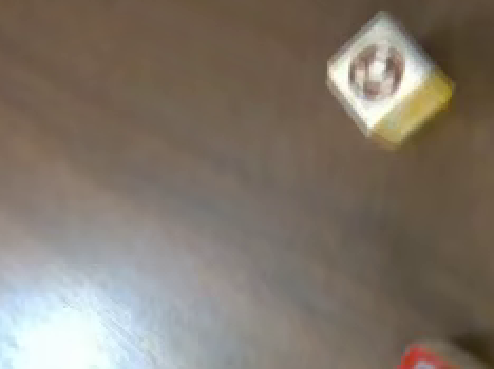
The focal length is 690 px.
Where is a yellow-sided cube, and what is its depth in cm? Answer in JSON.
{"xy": [389, 87], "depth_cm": 24.8}
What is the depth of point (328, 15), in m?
0.30
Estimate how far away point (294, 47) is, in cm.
30.5
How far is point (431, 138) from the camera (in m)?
0.27
